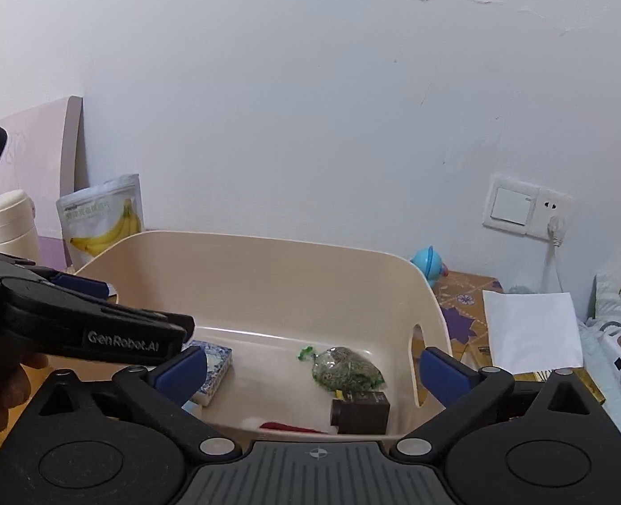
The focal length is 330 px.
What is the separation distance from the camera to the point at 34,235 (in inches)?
11.59

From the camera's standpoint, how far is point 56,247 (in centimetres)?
55.6

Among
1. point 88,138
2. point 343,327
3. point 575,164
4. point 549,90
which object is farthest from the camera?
point 88,138

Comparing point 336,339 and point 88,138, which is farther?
point 88,138

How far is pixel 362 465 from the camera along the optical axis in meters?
0.050

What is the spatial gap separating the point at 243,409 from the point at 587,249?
25.21 inches

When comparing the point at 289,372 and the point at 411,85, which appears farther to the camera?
the point at 411,85

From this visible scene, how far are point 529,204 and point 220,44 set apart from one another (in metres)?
0.567

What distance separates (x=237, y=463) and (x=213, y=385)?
0.248 metres

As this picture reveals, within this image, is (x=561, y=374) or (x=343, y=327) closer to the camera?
(x=561, y=374)

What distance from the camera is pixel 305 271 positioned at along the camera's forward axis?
32.5 centimetres

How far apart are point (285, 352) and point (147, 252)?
181 millimetres

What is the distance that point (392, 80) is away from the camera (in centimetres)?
44.0

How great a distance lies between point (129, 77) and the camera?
0.494m

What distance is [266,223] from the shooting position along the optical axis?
574 mm

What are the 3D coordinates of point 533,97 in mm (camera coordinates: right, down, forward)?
(347, -251, 398)

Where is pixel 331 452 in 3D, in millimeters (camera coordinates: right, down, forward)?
(4, 37, 54)

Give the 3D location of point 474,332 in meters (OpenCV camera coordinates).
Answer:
(0.212, 0.102, 0.388)

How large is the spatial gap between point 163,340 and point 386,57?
471 mm

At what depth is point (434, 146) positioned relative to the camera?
1.540 ft

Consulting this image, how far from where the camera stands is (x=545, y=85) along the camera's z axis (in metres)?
0.383

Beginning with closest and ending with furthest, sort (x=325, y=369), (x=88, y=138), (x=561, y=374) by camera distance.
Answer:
1. (x=561, y=374)
2. (x=325, y=369)
3. (x=88, y=138)

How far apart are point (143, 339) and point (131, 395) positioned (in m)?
0.069
